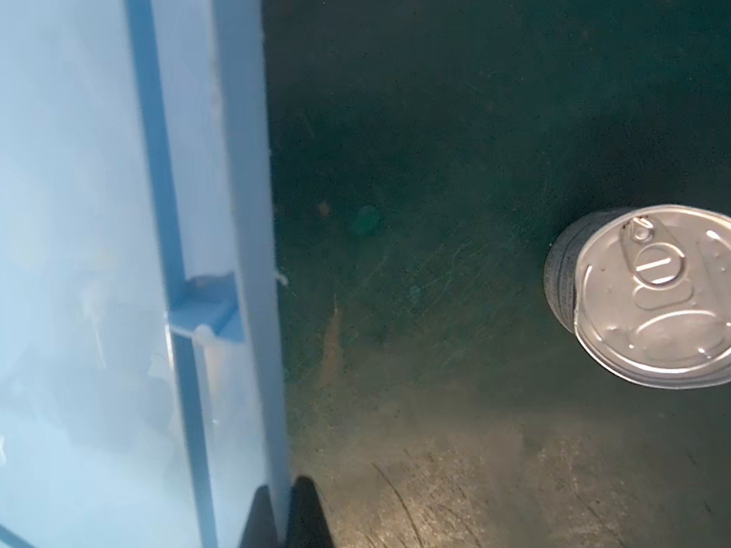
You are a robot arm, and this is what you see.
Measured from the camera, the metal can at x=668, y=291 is 23.1 cm away.
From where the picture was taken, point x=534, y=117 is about 28.7 cm away.
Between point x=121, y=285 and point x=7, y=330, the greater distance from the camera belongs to point x=7, y=330.
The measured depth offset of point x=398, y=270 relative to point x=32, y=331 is 19.8 cm.
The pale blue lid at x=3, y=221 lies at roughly 9.8 cm from the camera.
